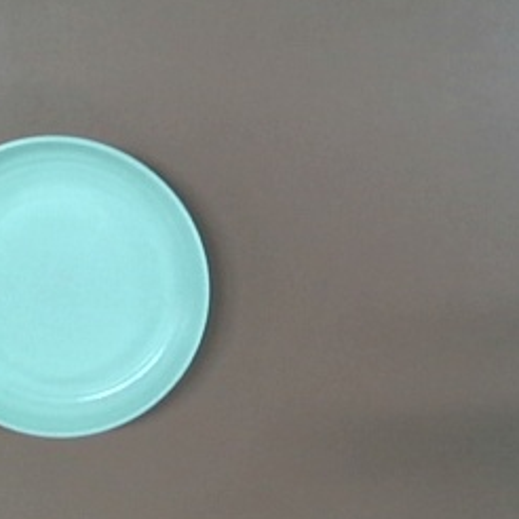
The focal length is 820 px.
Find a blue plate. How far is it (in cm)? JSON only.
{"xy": [58, 277], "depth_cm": 54.9}
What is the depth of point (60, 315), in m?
0.554
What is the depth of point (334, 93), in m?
0.532
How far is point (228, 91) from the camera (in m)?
0.532
